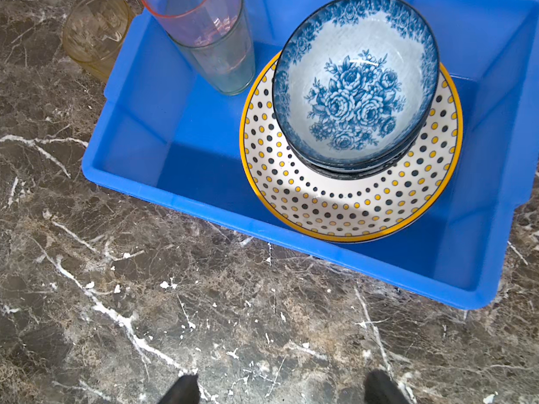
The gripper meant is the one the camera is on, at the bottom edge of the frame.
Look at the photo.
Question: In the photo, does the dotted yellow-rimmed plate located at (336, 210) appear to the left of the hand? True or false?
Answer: False.

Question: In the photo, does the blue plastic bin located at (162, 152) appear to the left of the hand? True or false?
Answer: True.

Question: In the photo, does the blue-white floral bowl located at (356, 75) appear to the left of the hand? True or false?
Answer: False.

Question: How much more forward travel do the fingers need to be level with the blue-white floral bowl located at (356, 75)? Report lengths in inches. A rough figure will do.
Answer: Approximately 9 inches.

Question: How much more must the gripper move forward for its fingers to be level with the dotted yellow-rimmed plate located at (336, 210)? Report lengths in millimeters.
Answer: Approximately 200 millimeters.

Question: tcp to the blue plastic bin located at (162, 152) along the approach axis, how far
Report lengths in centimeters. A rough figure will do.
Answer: Approximately 30 centimeters.

